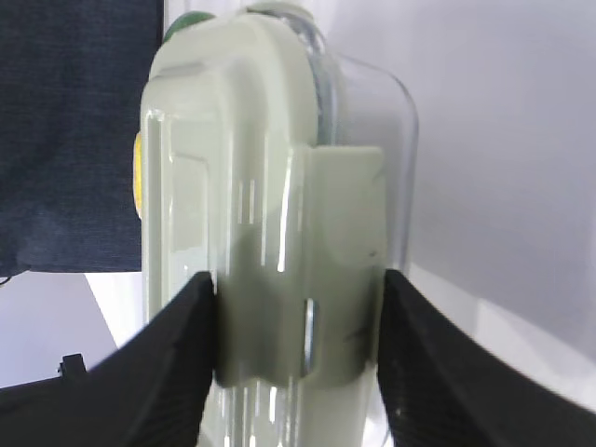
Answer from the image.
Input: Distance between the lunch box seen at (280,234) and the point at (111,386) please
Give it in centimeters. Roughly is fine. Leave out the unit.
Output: 4
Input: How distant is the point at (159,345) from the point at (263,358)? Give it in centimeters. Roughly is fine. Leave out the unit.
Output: 2
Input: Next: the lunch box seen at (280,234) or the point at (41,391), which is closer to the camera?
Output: lunch box seen at (280,234)
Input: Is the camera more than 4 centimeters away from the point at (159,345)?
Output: yes
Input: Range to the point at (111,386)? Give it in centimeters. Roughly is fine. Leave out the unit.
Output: 7
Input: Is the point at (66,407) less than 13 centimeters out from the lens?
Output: yes
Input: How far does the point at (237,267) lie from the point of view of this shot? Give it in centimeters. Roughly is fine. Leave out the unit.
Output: 9
